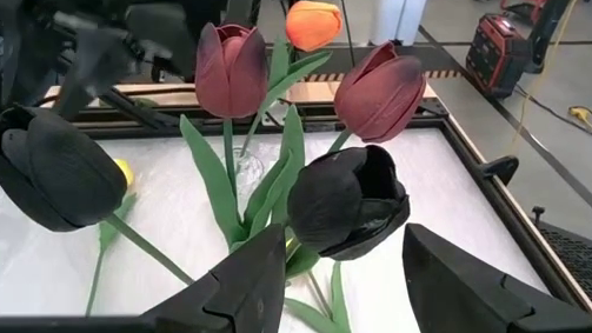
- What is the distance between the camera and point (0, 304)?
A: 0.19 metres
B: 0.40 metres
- B
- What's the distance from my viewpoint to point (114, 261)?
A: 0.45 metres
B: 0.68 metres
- A
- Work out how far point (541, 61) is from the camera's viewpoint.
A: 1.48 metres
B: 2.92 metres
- B
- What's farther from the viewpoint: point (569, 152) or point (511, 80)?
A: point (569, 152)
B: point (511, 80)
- B
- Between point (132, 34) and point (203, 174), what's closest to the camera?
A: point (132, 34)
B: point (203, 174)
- B
